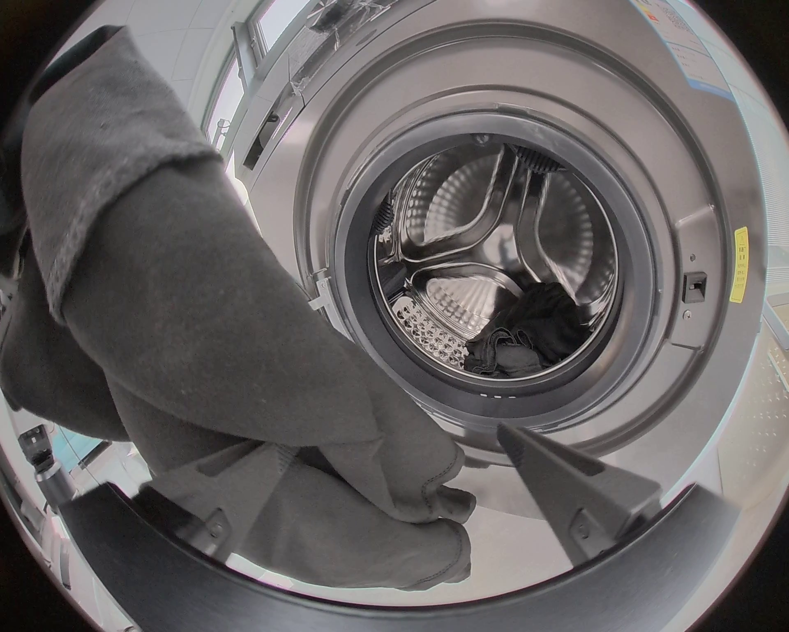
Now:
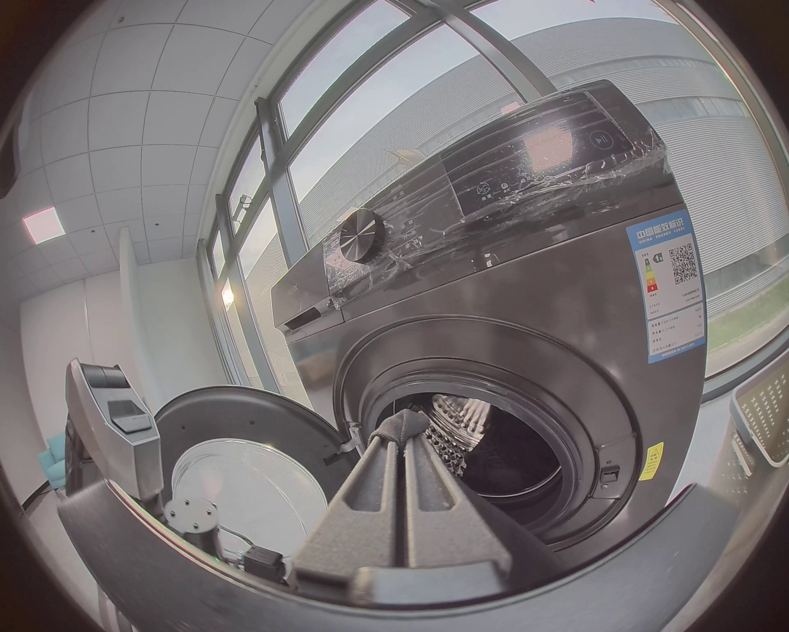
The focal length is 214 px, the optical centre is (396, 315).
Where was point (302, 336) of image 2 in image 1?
[261, 168]
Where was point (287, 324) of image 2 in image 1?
[246, 161]
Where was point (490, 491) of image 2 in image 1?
[503, 378]
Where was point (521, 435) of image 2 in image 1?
[537, 315]
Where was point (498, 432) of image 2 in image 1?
[506, 316]
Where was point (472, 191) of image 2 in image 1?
out of view
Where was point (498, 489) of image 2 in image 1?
[514, 375]
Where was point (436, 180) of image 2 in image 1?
out of view
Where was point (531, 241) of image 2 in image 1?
out of view
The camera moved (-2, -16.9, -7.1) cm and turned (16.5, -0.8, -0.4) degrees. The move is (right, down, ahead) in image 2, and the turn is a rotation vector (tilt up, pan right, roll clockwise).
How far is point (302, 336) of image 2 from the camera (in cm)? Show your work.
In image 1: (261, 168)
Lens distortion: too large to triangulate
Estimated depth: about 35.6 cm
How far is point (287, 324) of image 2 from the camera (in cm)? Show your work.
In image 1: (246, 161)
Lens distortion: too large to triangulate
Estimated depth: about 36.8 cm
